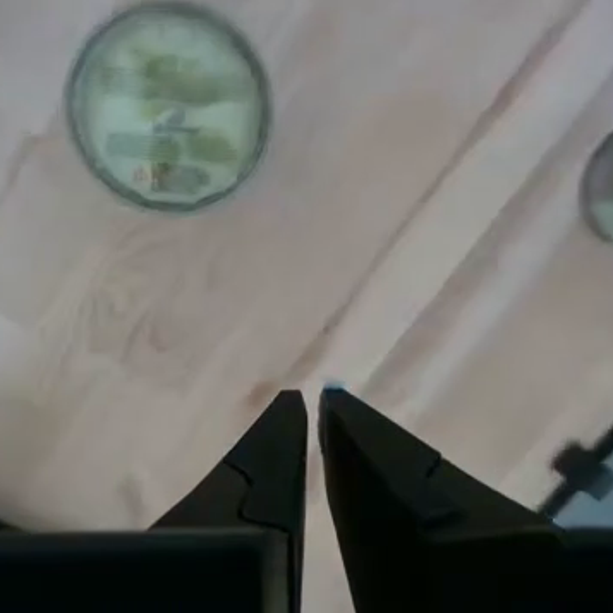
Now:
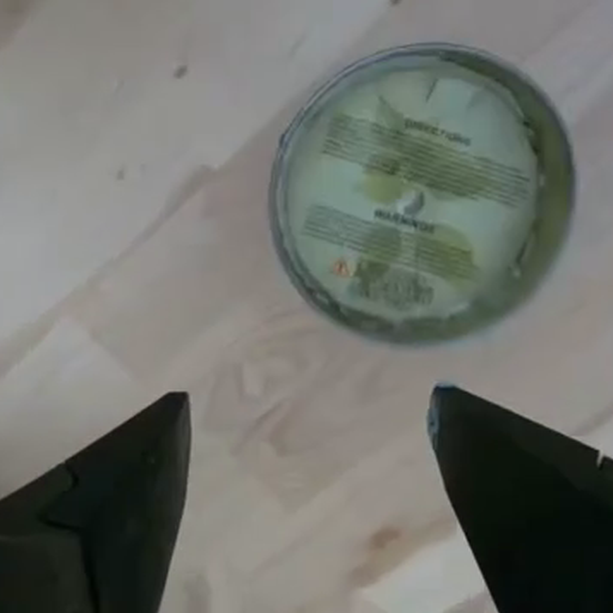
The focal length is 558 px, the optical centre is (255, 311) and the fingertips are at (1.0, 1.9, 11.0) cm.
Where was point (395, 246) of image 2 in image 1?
[175, 149]
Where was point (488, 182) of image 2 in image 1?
[222, 89]
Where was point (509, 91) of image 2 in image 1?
[212, 24]
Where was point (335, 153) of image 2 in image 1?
[112, 94]
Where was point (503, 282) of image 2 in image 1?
[252, 154]
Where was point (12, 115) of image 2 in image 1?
out of view
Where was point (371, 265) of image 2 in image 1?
[161, 166]
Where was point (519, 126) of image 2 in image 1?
[230, 45]
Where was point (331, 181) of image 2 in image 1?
[115, 114]
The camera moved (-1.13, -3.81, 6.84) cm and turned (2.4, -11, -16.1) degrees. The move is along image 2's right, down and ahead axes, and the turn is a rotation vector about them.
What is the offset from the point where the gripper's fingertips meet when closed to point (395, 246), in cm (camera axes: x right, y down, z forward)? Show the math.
In image 1: (175, 149)
Lens distortion: small
Corrected for the turn = (175, 149) rotated by (-2.4, 11, 16.1) degrees = (326, 173)
Disparity in y = 173 − 246 = -73 px
Pixels from centre = 173 − 311 = -138 px
Depth = (focal length × move down − pixels from centre × move ahead) ÷ disparity = (558 × (-3.81) − (-138) × 6.84) ÷ (-73) = (-2125.98 − (-943.92)) ÷ (-73) = -1182.06 ÷ (-73) = 16.2 cm
Right of the camera = (x − centre x) × depth ÷ focal length = (395 − 255) × 16.2 ÷ 558 = 4.1 cm
Down from the camera = (y − centre y) × depth ÷ focal length = (246 − 311) × 16.2 ÷ 558 = -1.9 cm
From the fingertips = (right, down, depth) − fingertips = (4.1, -1.9, 16.2) − (1.0, 1.9, 11.0) = (3.1, -3.8, 5.2) cm
Between the fingers? no
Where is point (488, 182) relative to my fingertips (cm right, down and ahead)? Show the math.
In image 1: (222, 89)
Lens distortion: small
Corrected for the turn = (222, 89) rotated by (-2.4, 11, 16.1) degrees = (388, 126)
Disparity in x = 388 − 488 = -100 px
Pixels from centre = 388 − 255 = 133 px
Depth = (focal length × move right − pixels from centre × move ahead) ÷ disparity = (558 × (-1.13) − 133 × 6.84) ÷ (-100) = (-630.54 − 909.72) ÷ (-100) = -1540.26 ÷ (-100) = 15.4 cm
Right of the camera = (x − centre x) × depth ÷ focal length = (488 − 255) × 15.4 ÷ 558 = 6.4 cm
Down from the camera = (y − centre y) × depth ÷ focal length = (182 − 311) × 15.4 ÷ 558 = -3.6 cm
From the fingertips = (right, down, depth) − fingertips = (6.4, -3.6, 15.4) − (1.0, 1.9, 11.0) = (5.4, -5.5, 4.4) cm
Between the fingers? no
